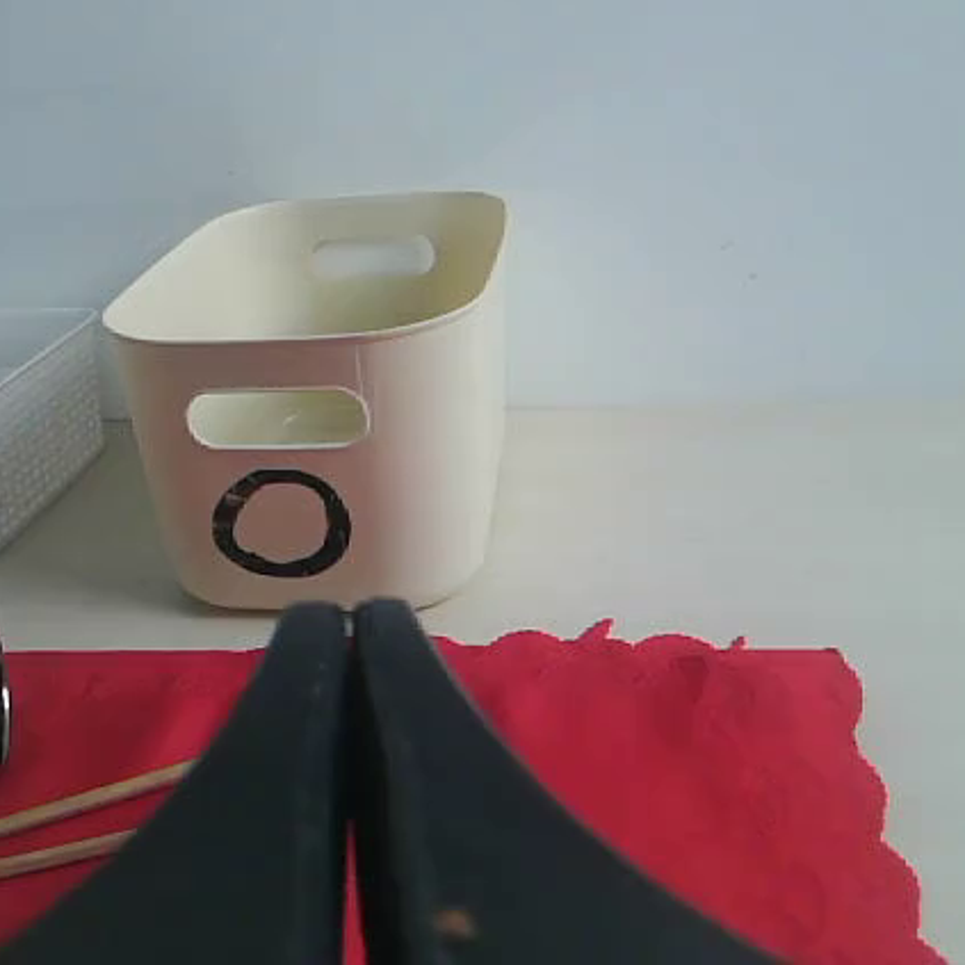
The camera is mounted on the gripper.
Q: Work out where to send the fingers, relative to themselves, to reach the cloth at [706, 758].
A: From the current fingertip position, the cloth is reached by moving 13 centimeters to the right, 19 centimeters down and 22 centimeters forward.
